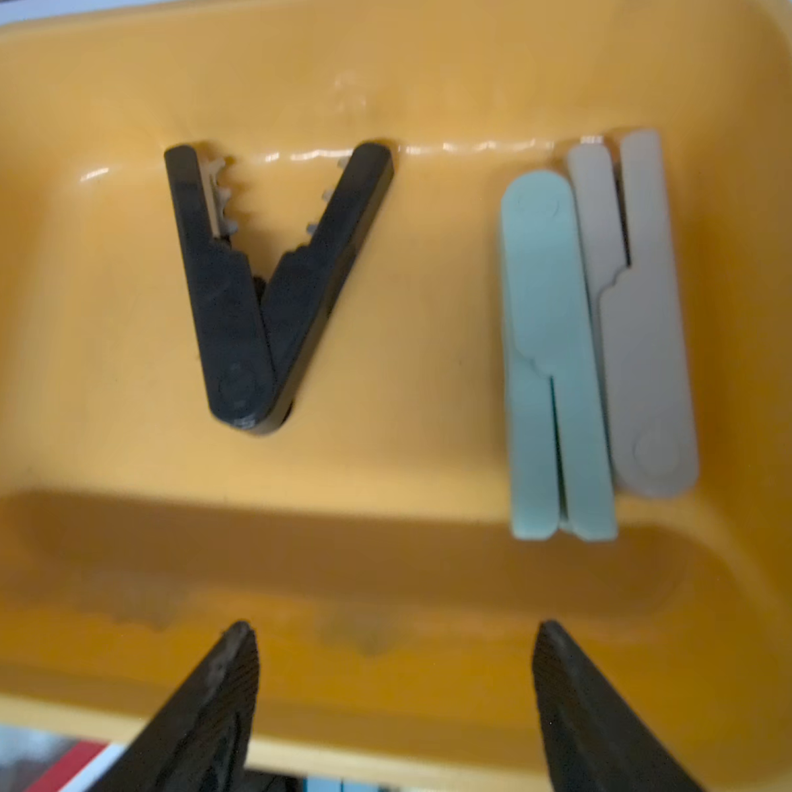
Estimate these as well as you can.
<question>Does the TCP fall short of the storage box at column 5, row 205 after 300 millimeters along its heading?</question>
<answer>no</answer>
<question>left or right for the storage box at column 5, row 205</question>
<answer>left</answer>
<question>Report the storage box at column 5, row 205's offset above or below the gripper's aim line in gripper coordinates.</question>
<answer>up: 66 millimeters</answer>
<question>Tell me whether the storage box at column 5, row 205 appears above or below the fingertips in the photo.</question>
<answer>above</answer>
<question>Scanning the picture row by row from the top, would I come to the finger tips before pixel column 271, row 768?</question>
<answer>yes</answer>
